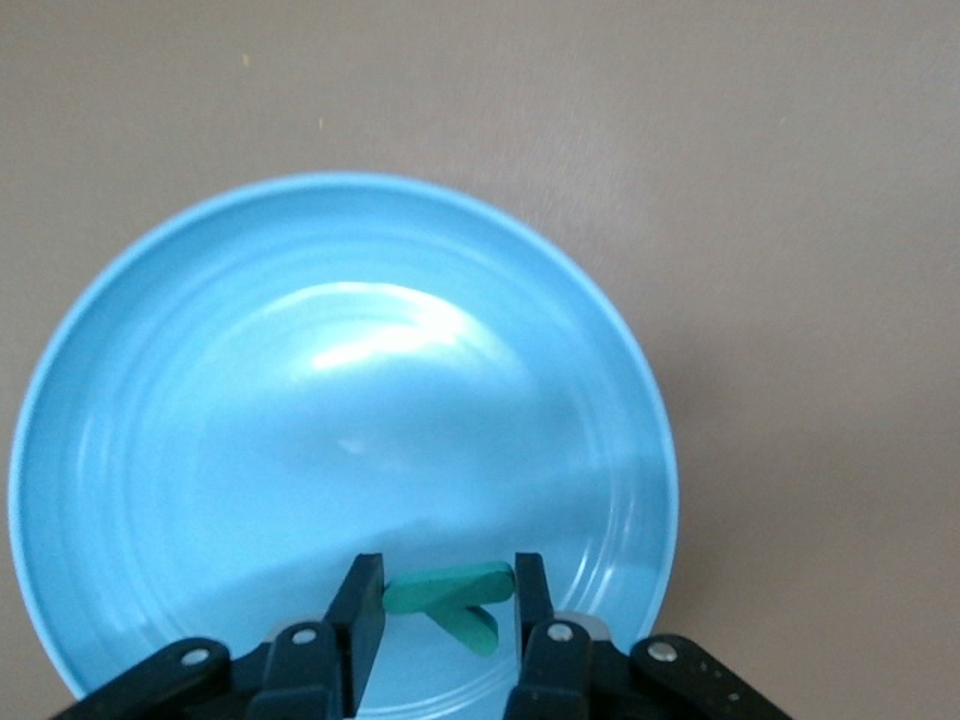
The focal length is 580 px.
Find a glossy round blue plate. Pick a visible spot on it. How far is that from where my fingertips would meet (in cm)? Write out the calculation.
Where the fingertips would meet: at (448, 586), depth ≈ 16.4 cm
Glossy round blue plate: at (180, 449), depth ≈ 18.4 cm
Forward = object depth - fingertip depth = 18.4 - 16.4 = 2.0 cm
Right of the fingertips ≈ -8.7 cm
Down from the fingertips ≈ -3.6 cm
Total distance = √(forward² + right² + down²) = √(2.0² + (-8.7)² + (-3.6)²) = 9.6 cm
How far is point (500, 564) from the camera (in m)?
0.167
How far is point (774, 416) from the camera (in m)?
0.200
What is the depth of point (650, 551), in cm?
18.1
